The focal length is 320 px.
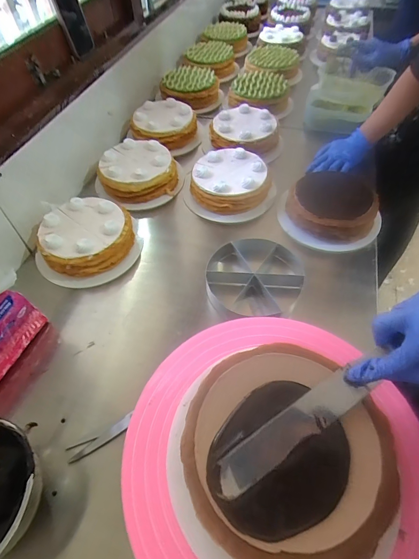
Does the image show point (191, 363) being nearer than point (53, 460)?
Yes

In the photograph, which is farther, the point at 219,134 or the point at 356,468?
the point at 219,134

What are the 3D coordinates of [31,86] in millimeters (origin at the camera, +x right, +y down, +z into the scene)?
(-338, -366, 605)

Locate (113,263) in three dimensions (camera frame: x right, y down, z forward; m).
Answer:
(-0.185, -0.030, 0.614)

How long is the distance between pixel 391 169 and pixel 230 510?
87.9 centimetres

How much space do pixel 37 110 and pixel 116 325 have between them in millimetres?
438

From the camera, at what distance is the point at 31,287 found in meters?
0.608

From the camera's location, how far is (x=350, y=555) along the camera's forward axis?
0.748ft

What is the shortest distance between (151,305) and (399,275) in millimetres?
1357

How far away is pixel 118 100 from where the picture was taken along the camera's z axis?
81.6 centimetres

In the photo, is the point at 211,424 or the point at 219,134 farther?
the point at 219,134

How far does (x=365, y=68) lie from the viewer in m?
0.911

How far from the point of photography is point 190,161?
0.895m

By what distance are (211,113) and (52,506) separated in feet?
3.260

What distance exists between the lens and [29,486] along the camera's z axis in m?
0.337

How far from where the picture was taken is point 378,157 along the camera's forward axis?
809mm

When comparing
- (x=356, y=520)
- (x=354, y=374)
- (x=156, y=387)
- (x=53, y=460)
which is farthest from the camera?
(x=53, y=460)

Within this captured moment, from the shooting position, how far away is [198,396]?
300 millimetres

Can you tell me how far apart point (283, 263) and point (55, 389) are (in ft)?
1.486

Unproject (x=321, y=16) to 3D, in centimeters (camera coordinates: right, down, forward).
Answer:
(54.4, -127.6, 155.1)

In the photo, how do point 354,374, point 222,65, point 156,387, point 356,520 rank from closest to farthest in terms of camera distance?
point 356,520 → point 354,374 → point 156,387 → point 222,65

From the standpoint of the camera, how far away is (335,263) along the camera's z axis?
0.612 meters

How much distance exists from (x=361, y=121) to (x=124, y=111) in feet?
2.074
